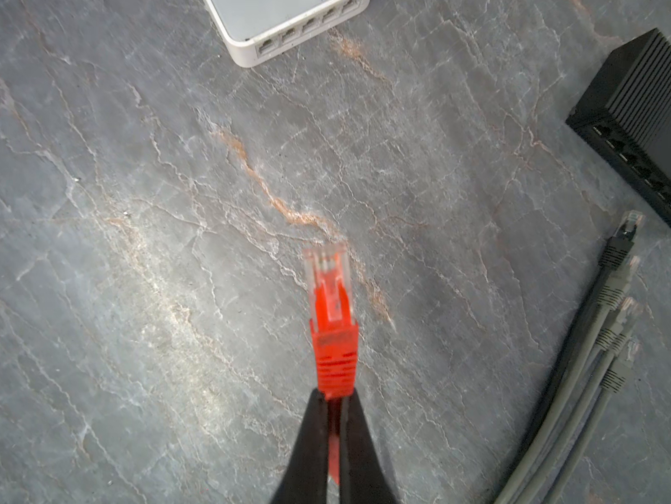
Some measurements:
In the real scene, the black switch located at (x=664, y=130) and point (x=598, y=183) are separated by 1.8 inches, point to point.
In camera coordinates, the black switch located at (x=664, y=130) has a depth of 7.8 inches.
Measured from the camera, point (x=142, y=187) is 7.0 inches away.
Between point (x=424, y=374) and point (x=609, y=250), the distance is 6.6 inches.
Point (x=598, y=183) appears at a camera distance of 8.8 inches.
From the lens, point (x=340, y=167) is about 7.6 inches away.
